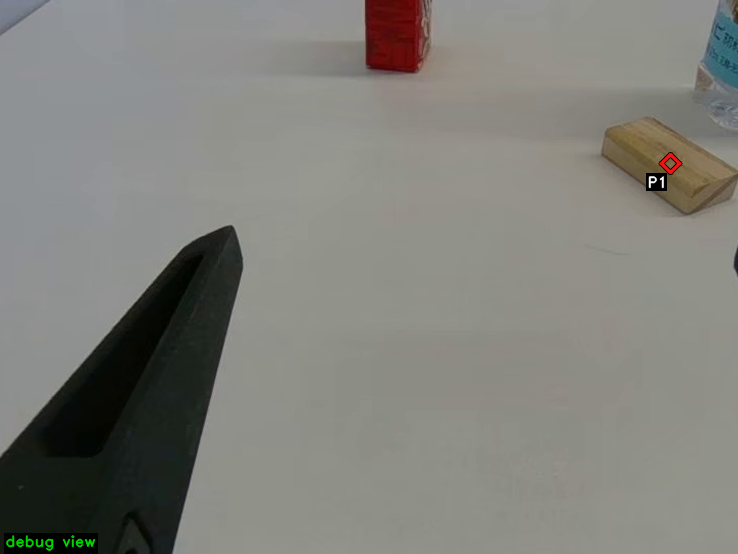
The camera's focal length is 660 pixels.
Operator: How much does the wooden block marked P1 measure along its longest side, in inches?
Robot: 3
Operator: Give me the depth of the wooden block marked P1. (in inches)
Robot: 12
